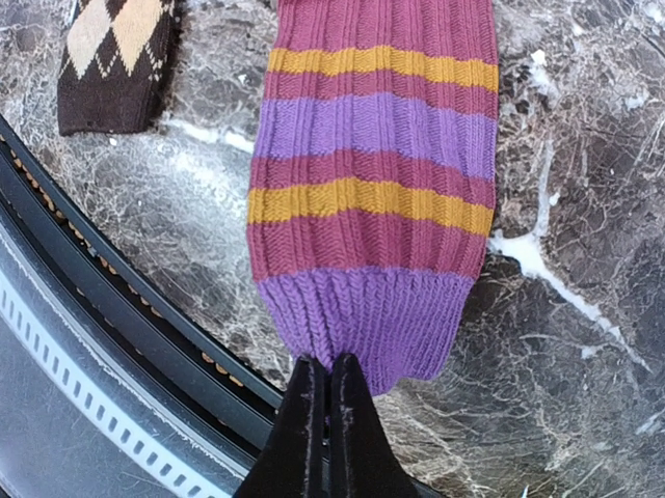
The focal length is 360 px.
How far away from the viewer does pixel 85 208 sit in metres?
0.153

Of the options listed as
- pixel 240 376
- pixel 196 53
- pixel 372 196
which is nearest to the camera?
pixel 372 196

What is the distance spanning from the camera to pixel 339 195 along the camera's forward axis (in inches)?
3.99

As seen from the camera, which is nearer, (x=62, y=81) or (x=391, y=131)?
(x=391, y=131)

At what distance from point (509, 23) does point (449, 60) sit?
33 millimetres

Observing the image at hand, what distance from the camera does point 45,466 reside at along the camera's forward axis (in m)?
0.221

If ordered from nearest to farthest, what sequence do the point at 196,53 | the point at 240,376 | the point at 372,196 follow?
the point at 372,196
the point at 196,53
the point at 240,376

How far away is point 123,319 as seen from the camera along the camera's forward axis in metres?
0.161

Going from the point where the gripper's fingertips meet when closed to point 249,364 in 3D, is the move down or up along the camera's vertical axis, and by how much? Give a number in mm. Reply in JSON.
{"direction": "down", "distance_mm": 21}

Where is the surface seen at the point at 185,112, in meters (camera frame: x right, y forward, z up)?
(-0.057, 0.134, 0.057)

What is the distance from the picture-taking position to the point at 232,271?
5.64 inches

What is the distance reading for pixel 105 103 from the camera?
132 mm

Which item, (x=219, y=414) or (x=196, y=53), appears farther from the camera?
(x=219, y=414)

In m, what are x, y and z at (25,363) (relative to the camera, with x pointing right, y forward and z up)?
(-0.217, 0.189, -0.083)

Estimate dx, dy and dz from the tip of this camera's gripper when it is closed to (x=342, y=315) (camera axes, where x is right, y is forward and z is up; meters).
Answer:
(0.004, 0.007, 0.014)

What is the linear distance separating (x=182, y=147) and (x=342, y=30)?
79 millimetres

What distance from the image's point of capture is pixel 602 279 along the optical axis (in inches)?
4.51

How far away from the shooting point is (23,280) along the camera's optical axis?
17.1 cm

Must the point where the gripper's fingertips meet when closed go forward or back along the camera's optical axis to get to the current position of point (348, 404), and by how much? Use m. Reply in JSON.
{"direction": "back", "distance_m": 0.021}

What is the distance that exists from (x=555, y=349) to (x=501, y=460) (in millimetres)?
64

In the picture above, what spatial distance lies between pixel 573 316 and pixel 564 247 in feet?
0.100

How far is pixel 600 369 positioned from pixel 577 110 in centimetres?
11.2

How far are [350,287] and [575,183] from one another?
0.098 metres

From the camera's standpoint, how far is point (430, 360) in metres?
0.103

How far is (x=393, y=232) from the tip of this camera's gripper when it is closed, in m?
0.045

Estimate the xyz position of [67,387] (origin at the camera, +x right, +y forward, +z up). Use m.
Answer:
(-0.169, 0.182, -0.091)
